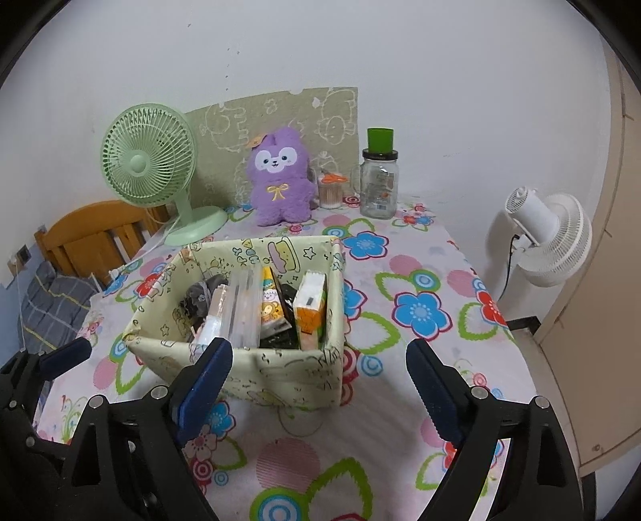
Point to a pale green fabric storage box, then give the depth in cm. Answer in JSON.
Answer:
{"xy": [280, 372], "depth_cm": 16.2}

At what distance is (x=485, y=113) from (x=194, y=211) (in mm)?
817

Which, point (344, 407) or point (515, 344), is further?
point (515, 344)

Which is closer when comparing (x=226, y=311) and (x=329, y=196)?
(x=226, y=311)

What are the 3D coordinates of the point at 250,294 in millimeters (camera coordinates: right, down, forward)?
(-69, 20, 243)

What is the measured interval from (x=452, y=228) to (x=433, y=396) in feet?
2.300

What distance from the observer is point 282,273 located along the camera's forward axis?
0.291 metres

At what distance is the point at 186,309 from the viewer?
0.252m

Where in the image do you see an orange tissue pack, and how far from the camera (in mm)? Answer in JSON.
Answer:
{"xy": [311, 304], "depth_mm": 214}

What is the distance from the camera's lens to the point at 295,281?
29.6 centimetres

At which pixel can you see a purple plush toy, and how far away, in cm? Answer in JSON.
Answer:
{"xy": [280, 180], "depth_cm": 47.0}

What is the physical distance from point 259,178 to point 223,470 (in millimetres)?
497

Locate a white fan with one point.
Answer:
(549,236)

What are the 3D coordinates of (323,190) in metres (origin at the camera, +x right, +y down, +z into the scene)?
(0.010, -0.187, 0.525)

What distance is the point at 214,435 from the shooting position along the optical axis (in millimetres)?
190

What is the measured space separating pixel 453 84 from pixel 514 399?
2.135ft

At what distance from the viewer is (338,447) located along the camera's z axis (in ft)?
0.593

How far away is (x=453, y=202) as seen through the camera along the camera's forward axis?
60.3cm

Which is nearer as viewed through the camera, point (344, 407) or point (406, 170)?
point (344, 407)

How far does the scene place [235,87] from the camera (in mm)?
431

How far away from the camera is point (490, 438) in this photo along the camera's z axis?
4.6 centimetres
